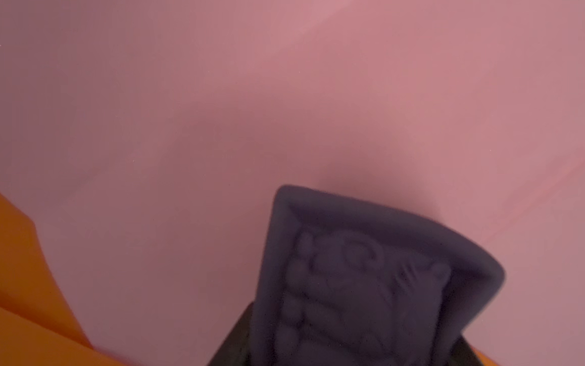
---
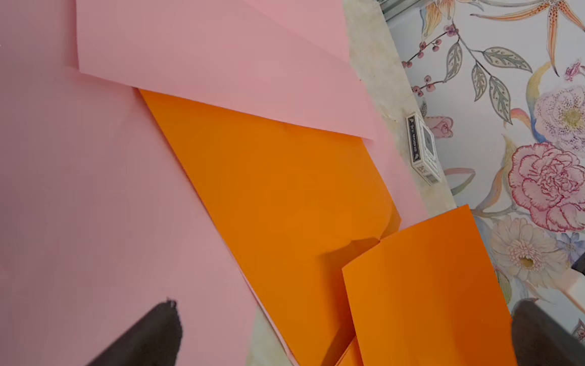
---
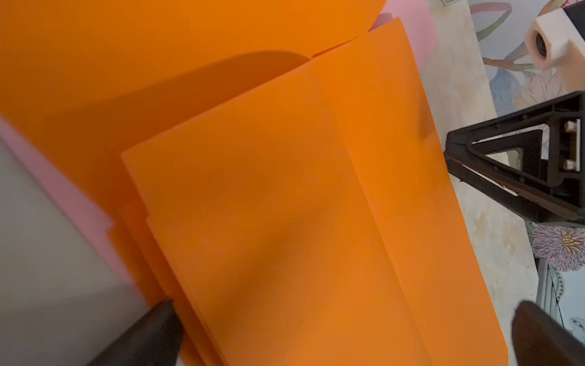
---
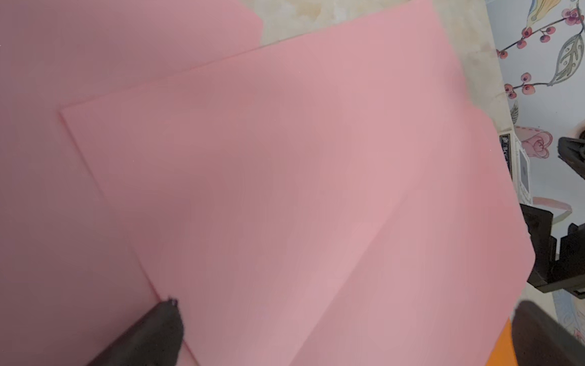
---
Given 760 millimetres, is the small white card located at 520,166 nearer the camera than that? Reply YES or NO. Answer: YES.
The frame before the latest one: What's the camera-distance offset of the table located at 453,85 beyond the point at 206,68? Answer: About 185 millimetres.
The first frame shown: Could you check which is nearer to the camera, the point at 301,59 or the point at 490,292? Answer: The point at 490,292.
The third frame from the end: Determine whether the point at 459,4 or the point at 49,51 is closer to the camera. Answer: The point at 49,51.
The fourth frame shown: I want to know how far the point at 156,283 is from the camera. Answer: About 108 millimetres.
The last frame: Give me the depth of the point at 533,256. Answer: About 283 millimetres.
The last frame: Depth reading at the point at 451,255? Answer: About 231 millimetres.
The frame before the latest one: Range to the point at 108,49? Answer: About 98 millimetres.
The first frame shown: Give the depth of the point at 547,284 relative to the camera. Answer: About 112 millimetres.
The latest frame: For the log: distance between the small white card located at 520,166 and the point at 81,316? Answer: About 395 millimetres.
